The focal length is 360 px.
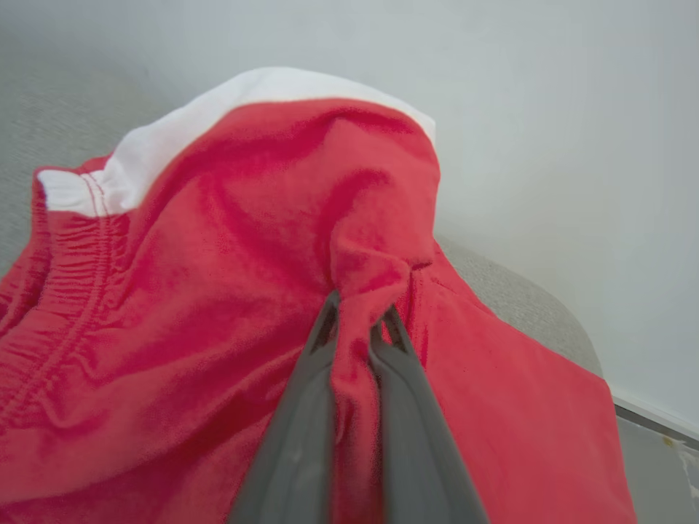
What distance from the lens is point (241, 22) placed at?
37.0 cm

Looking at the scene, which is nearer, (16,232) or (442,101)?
(16,232)

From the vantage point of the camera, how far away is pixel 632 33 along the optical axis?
0.944 feet

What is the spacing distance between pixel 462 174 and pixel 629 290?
28.4 centimetres

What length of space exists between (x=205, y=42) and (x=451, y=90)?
10.21 inches

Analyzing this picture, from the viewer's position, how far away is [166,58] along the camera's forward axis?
0.41 m

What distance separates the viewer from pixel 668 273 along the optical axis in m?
0.42

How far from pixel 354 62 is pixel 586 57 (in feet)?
0.69

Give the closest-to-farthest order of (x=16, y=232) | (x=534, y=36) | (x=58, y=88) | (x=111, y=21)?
(x=16, y=232) → (x=58, y=88) → (x=534, y=36) → (x=111, y=21)

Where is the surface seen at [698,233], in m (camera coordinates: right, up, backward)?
(0.399, 0.034, -0.377)

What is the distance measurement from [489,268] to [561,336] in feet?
0.27

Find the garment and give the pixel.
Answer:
(210, 306)

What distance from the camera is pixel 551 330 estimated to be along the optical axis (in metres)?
0.28

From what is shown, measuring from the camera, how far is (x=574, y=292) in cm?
47.8

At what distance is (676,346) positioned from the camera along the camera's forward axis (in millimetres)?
492

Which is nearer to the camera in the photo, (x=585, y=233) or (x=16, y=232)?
(x=16, y=232)

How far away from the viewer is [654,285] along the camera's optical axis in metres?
0.43

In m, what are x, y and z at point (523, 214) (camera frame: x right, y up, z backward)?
(0.209, 0.058, -0.422)
